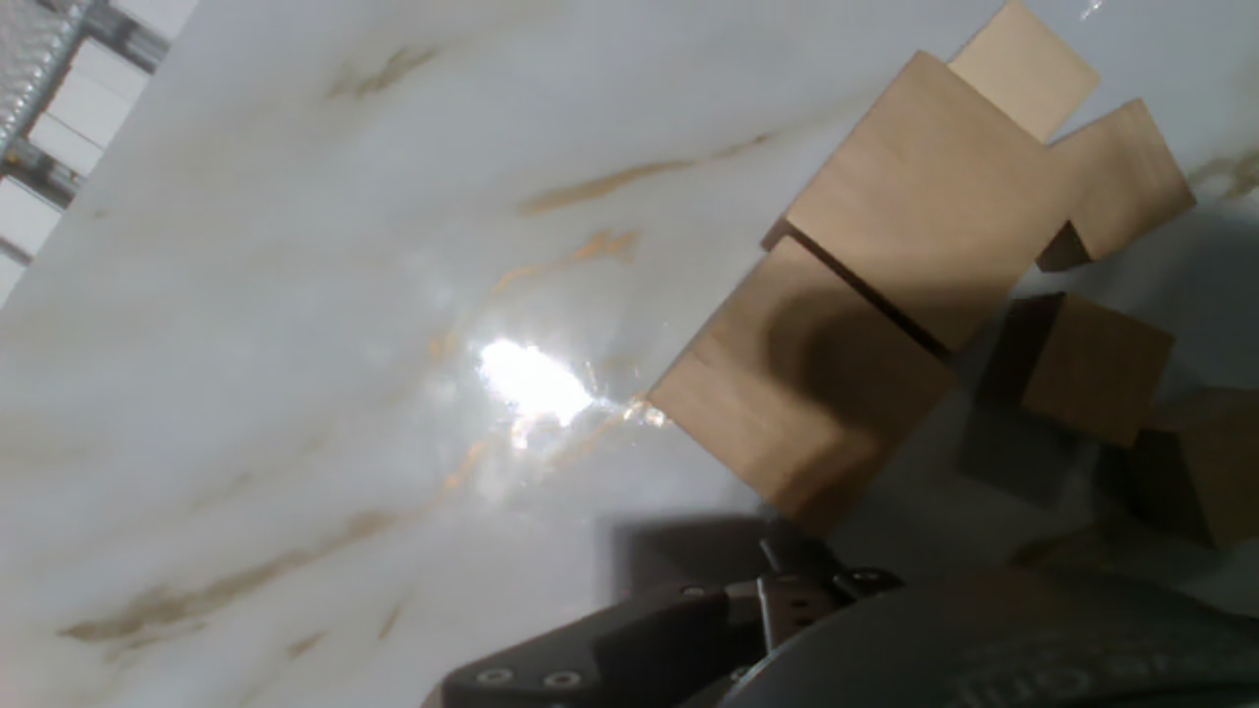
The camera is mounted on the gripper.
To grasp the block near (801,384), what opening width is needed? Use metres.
~0.049 metres

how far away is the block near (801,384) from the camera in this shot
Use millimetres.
~197 millimetres

